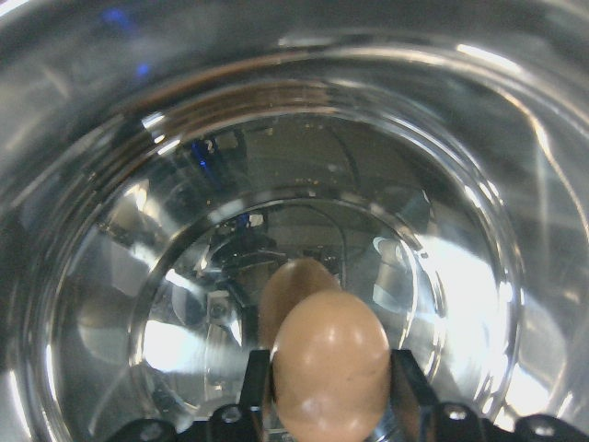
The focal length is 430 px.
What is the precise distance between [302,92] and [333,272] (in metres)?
0.083

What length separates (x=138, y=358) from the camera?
0.179 m

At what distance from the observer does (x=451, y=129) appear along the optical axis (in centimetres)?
15.2

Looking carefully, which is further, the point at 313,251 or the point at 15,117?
the point at 313,251

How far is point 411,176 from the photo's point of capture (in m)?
0.176

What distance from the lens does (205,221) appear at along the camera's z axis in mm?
175

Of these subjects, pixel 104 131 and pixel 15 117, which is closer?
pixel 15 117

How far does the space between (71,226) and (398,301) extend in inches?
5.53

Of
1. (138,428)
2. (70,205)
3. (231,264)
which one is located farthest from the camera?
(231,264)

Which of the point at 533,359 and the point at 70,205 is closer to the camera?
the point at 70,205

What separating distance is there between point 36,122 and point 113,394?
0.126m

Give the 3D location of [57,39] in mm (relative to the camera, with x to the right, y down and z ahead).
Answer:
(-42, -31, 73)

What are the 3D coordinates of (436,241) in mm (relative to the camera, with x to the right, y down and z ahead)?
(62, 10, 192)

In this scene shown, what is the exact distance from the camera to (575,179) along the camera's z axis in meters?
0.140

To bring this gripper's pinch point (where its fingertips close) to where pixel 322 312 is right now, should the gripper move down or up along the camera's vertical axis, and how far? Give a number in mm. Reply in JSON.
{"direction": "up", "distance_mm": 28}

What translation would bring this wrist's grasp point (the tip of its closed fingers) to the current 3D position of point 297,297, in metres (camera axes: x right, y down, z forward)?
(-0.012, -0.027, 0.014)

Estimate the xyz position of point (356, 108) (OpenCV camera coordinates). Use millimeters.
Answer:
(21, -40, 152)

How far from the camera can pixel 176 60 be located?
0.311 ft

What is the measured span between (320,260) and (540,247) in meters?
0.091

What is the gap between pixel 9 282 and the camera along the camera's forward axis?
0.423 feet

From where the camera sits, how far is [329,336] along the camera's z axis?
0.445ft

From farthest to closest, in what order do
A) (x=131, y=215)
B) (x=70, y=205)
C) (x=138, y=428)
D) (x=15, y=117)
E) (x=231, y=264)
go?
(x=231, y=264) → (x=131, y=215) → (x=70, y=205) → (x=138, y=428) → (x=15, y=117)

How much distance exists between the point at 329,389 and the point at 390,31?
10.3 cm

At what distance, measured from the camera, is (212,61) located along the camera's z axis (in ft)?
0.336

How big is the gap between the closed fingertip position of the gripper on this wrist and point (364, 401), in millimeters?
27

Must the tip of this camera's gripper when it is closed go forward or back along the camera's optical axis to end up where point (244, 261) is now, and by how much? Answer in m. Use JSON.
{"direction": "forward", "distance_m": 0.021}

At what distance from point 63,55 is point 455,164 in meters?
0.139
